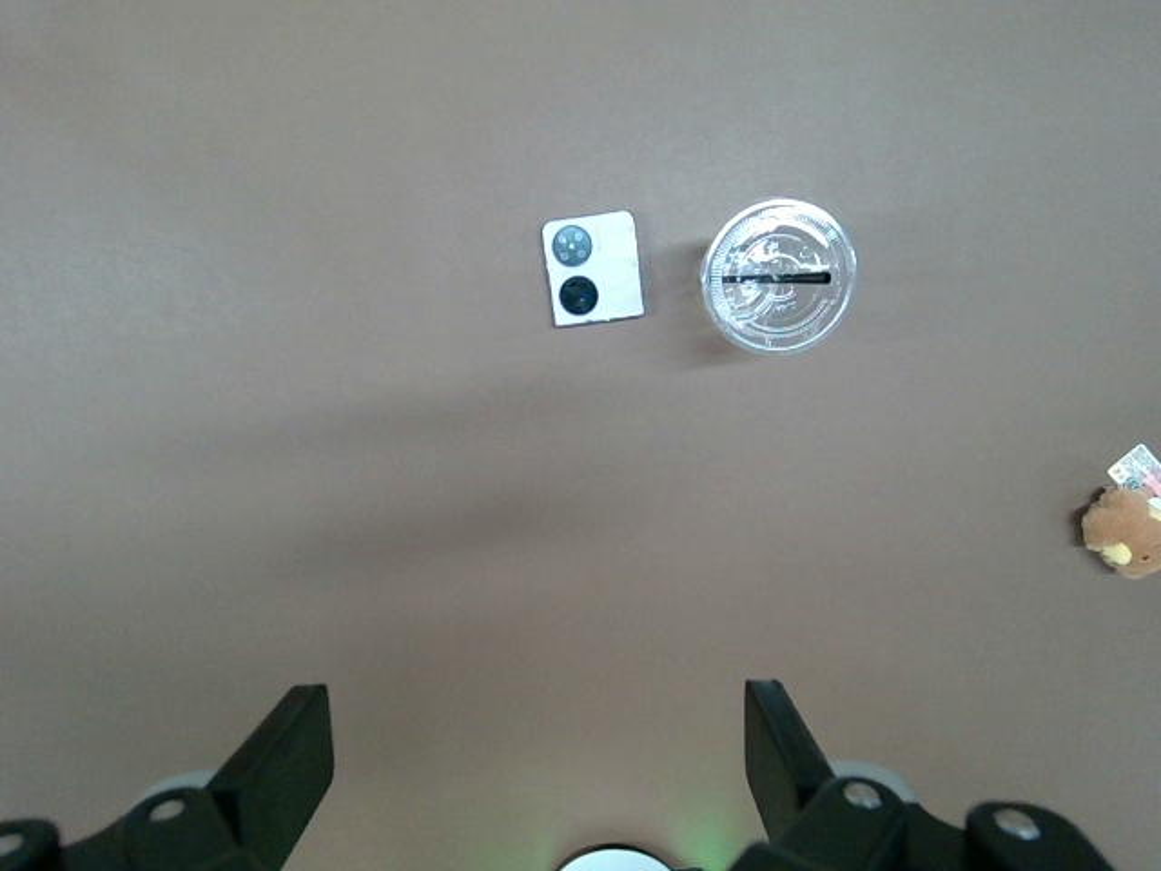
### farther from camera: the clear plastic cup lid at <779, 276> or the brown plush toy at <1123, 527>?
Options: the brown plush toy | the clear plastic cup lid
the brown plush toy

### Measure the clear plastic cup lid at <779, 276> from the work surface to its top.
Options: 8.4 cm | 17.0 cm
17.0 cm

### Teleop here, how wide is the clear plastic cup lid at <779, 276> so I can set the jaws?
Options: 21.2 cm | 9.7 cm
9.7 cm

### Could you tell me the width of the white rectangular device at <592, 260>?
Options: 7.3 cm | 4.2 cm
7.3 cm

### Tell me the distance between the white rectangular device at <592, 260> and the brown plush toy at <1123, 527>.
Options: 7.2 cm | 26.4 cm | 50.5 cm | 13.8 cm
50.5 cm

